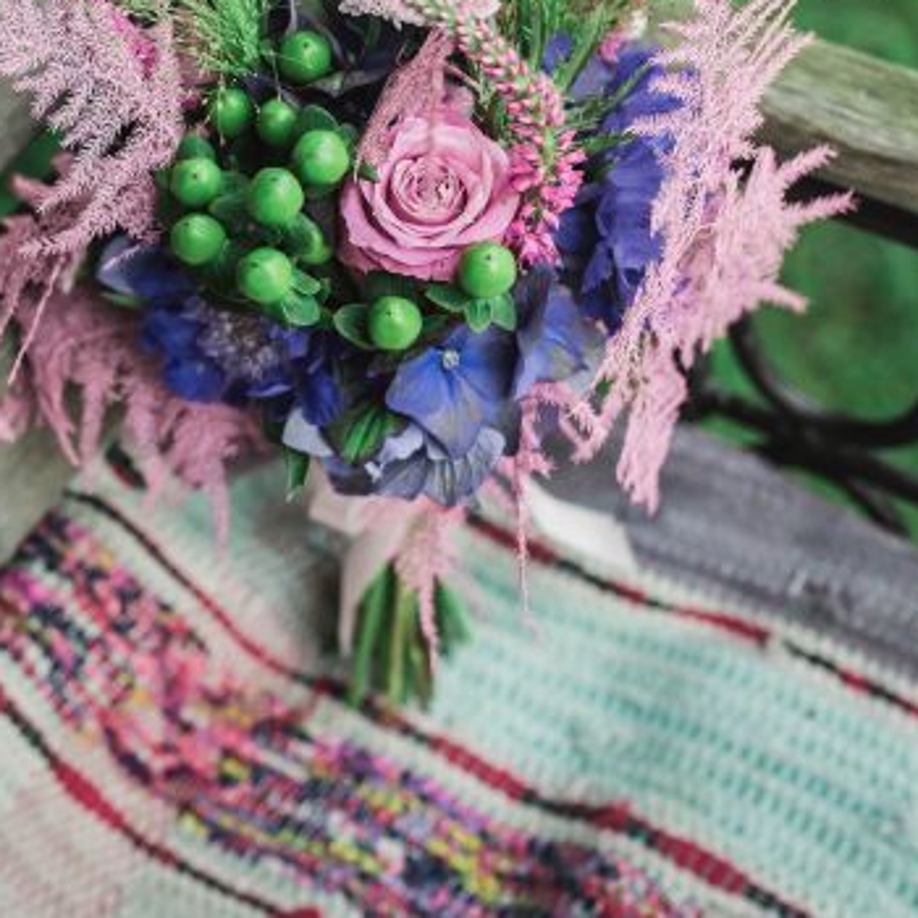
**Before I go further, how long is the green berry cluster at (x=292, y=221)? A rough figure will do.**
117 millimeters.

**How far is the blue flower cluster at (x=462, y=399) from the pink astilbe plume at (x=706, y=203)? A rough figure will do.**
105 millimeters.

